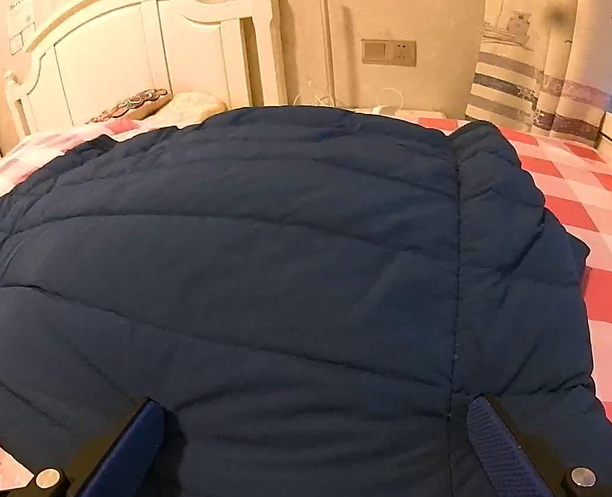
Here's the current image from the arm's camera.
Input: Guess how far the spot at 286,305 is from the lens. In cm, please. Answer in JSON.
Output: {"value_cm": 12.5}
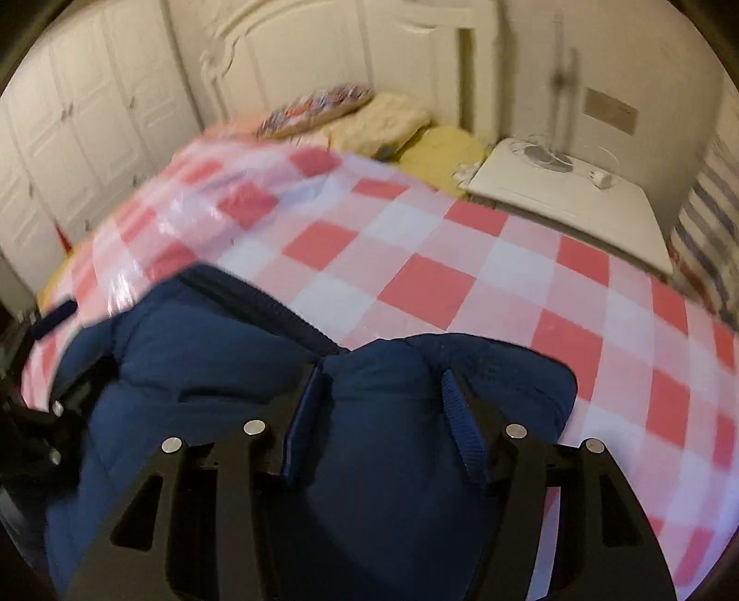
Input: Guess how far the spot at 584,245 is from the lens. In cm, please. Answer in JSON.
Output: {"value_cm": 21.6}
